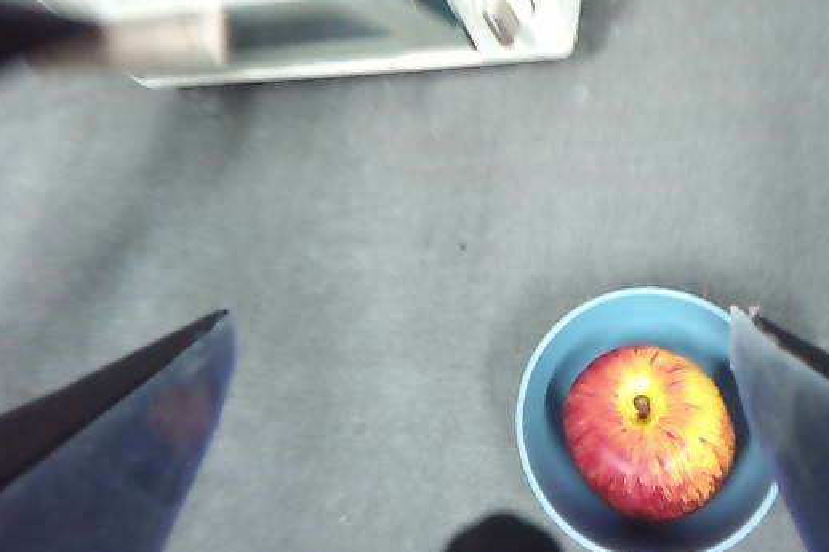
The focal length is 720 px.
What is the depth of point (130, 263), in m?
0.535
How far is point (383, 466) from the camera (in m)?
0.406
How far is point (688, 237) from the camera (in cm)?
41.4
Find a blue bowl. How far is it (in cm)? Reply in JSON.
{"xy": [677, 320], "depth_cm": 35.5}
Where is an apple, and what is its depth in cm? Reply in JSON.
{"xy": [648, 424], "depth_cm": 31.0}
